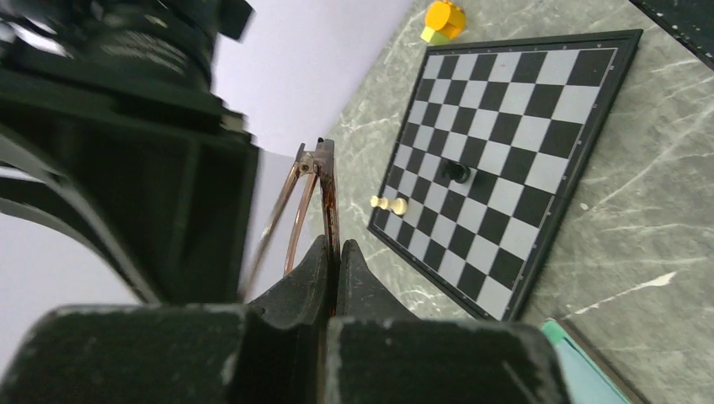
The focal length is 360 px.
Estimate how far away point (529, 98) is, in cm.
39.9
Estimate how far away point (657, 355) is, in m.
0.283
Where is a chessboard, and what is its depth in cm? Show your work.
Position in the image: (512, 100)
Endpoints: (431, 280), (536, 38)
Apparent size = √((536 − 431)² + (280 − 38)²) = 264 px
Physical size ≈ 31.3 cm
Distance = focal length × physical size / apparent size = 360 × 31.3 / 264 = 42.7 cm
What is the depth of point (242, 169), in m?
0.143
